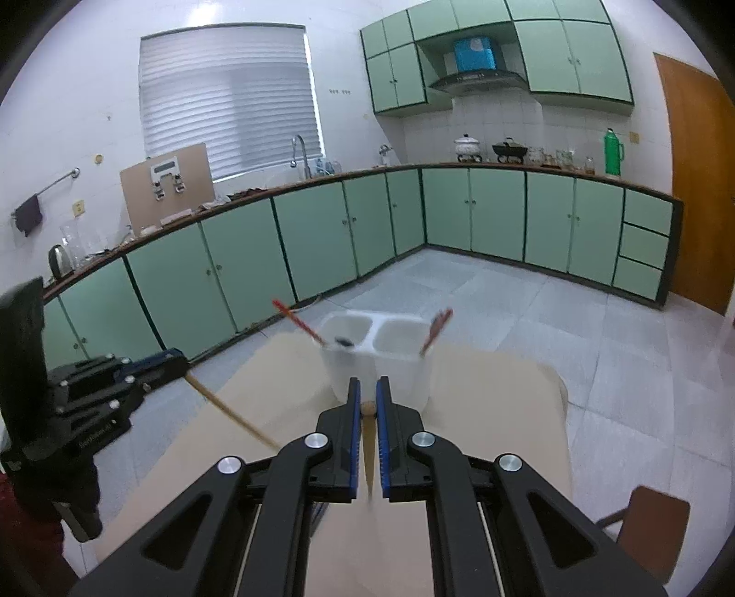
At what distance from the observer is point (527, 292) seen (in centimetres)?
158.4

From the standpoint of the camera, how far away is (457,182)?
195.9 centimetres

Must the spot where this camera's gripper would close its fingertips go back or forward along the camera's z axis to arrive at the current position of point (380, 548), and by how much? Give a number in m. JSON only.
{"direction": "forward", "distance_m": 0.084}

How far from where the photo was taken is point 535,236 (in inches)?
66.92

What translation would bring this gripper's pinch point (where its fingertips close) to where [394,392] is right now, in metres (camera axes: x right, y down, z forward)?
(0.034, 0.065, 0.222)

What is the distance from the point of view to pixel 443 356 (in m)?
0.454

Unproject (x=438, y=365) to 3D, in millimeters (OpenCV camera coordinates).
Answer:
(113, 85, 440)

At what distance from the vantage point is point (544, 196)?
1.505 metres

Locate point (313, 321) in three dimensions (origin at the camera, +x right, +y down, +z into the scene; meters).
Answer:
(-0.320, 0.049, 1.632)

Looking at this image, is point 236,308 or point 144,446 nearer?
point 144,446

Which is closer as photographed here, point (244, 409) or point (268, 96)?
point (244, 409)

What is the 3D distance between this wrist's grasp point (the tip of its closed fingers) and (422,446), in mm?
57

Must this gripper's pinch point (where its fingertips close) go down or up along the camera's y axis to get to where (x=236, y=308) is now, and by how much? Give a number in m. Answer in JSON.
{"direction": "up", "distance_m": 0.059}

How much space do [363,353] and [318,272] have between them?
150.3 centimetres

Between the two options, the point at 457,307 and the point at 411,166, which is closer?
the point at 457,307

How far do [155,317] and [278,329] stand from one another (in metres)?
0.723

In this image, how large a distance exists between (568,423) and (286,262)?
1.610 m

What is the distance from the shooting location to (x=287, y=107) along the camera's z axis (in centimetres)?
171.7

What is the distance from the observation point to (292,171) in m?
1.951

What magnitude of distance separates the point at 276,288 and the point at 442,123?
222.0 cm

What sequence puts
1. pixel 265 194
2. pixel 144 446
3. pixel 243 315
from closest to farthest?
pixel 144 446 < pixel 265 194 < pixel 243 315

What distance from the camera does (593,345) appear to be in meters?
1.057

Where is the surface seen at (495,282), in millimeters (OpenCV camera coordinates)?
(859, -207, 1757)

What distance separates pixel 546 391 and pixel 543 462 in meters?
0.124

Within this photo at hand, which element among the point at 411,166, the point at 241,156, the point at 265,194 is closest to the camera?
the point at 265,194

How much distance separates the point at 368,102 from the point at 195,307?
7.773 feet

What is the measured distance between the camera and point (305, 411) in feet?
1.304
